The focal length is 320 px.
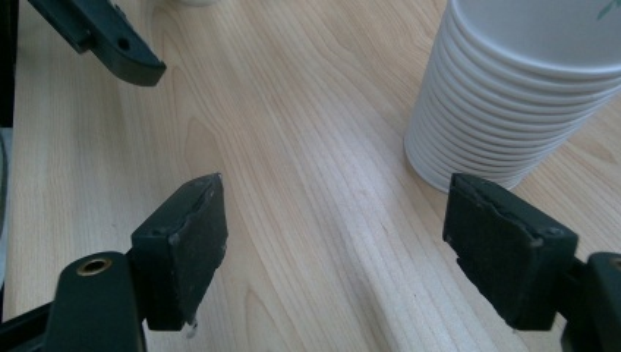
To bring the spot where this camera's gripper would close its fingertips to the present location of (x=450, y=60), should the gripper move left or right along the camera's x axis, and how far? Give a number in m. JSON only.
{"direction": "right", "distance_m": 0.048}

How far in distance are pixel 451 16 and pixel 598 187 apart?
14.2 cm

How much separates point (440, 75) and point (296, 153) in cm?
9.9

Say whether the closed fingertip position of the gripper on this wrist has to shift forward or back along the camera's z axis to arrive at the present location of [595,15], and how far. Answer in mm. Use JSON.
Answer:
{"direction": "back", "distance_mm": 25}

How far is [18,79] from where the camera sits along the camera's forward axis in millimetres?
258

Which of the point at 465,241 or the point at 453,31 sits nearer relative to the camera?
the point at 465,241

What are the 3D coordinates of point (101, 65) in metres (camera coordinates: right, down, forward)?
(-0.171, -0.091, 0.260)

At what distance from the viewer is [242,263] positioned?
174 millimetres

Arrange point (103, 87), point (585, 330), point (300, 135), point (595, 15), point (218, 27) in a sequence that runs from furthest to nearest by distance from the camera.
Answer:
point (218, 27) → point (103, 87) → point (300, 135) → point (595, 15) → point (585, 330)

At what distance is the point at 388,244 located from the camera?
17.3 cm

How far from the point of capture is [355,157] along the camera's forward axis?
20.1cm

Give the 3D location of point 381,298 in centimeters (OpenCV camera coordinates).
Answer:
(3.6, 6.2, 16.0)

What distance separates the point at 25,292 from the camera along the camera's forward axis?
175 millimetres

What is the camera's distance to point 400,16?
264 mm

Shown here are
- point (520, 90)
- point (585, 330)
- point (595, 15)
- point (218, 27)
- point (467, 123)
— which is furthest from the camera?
point (218, 27)

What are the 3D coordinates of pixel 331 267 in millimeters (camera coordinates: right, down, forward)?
(12, 49, 169)

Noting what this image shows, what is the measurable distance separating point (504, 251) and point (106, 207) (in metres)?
0.21

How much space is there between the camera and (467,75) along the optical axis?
0.396 feet

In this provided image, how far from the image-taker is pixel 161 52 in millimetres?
263

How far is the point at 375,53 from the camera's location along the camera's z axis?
0.24 m

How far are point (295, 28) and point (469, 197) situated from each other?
228mm

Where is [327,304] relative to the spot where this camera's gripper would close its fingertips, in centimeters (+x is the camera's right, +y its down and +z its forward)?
(0.0, 5.8, 4.8)

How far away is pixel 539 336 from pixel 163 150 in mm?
233

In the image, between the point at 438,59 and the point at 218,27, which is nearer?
the point at 438,59

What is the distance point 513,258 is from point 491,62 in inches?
2.81

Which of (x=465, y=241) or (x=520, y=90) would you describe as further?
(x=520, y=90)

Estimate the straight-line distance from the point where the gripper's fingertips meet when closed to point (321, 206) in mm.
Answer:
75
